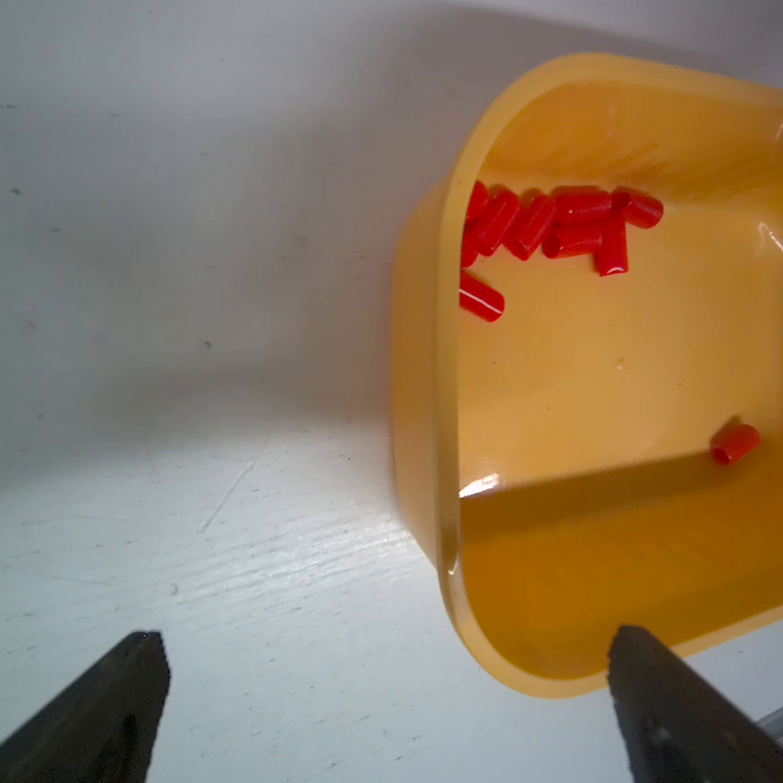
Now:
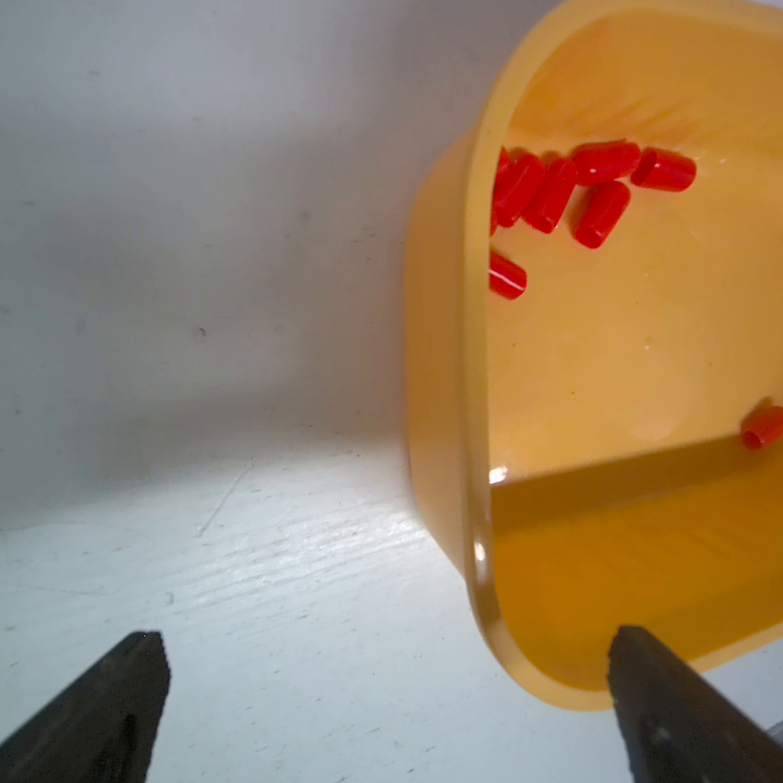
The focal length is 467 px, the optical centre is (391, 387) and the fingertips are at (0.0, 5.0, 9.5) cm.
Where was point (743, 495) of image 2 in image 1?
[712, 507]
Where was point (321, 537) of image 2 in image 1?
[314, 534]
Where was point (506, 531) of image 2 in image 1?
[484, 535]
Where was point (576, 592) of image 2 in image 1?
[550, 594]
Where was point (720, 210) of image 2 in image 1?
[688, 244]
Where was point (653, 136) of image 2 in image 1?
[623, 176]
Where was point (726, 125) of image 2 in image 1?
[690, 167]
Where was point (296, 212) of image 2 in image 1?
[293, 234]
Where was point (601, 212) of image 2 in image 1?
[576, 245]
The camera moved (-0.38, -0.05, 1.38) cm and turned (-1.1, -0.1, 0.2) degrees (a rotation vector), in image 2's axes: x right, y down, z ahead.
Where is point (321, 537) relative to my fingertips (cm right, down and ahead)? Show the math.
Match in image 1: (314, 534)
Lens distortion: small
Without the rotation = (314, 534) rotated by (1.1, 0.1, -0.2) degrees = (316, 524)
Disparity in y = 524 − 537 = -13 px
Pixels from centre = 524 − 387 = 137 px
Depth = (focal length × move down − pixels from centre × move ahead) / disparity = (467 × (-0.05) − 137 × 1.38) / (-13) = (-23.35 − 189.06) / (-13) = -212.41 / (-13) = 16.3 cm
Right of the camera ≈ -2.4 cm
Down from the camera ≈ 4.9 cm
From the fingertips = (right, down, depth) − fingertips = (-2.4, 4.9, 16.3) − (0.0, 5.0, 9.5) = (-2.4, -0.1, 6.8) cm
Would the fingertips close on that exact spot? no
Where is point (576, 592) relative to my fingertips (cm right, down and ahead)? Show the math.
Match in image 1: (550, 594)
Lens distortion: small
Without the rotation = (550, 594) rotated by (1.1, 0.1, -0.2) degrees = (550, 583)
Disparity in x = 550 − 576 = -26 px
Pixels from centre = 550 − 391 = 159 px
Depth = (focal length × move right − pixels from centre × move ahead) / disparity = (467 × (-0.38) − 159 × 1.38) / (-26) = (-177.46 − 219.42) / (-26) = -396.88 / (-26) = 15.3 cm
Right of the camera ≈ 6.1 cm
Down from the camera ≈ 6.3 cm
From the fingertips = (right, down, depth) − fingertips = (6.1, 6.3, 15.3) − (0.0, 5.0, 9.5) = (6.1, 1.3, 5.8) cm
Would the fingertips close on that exact spot? no
